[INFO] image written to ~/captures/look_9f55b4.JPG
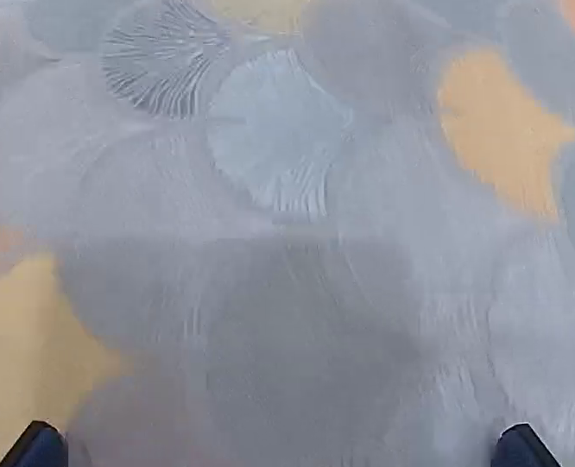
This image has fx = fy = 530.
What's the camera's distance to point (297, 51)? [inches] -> 6.2 in.
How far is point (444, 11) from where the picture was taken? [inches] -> 6.7 in.
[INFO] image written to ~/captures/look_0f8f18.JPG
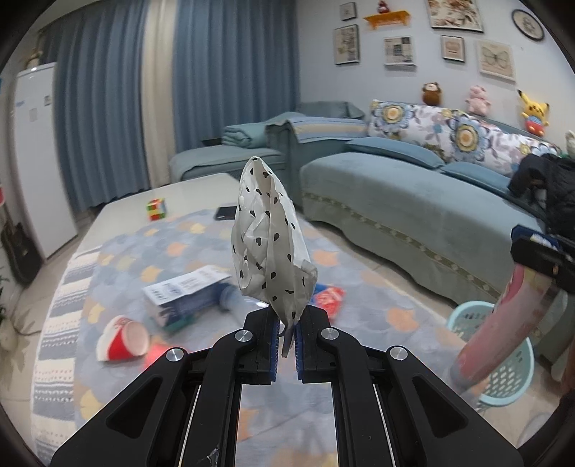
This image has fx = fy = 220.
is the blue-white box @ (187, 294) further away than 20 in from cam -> No.
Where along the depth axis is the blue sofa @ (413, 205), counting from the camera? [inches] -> 30.3 in.
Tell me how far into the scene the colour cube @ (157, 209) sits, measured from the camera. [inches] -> 24.5 in.
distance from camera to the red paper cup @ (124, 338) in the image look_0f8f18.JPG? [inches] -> 8.2 in.
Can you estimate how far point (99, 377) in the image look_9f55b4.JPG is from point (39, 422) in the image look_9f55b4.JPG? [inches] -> 0.7 in.
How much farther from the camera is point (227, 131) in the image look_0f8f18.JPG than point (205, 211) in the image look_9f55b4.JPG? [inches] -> 60.2 in.
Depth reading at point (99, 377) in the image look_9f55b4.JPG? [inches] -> 4.5 in.
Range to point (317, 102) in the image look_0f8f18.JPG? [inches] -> 79.3 in.
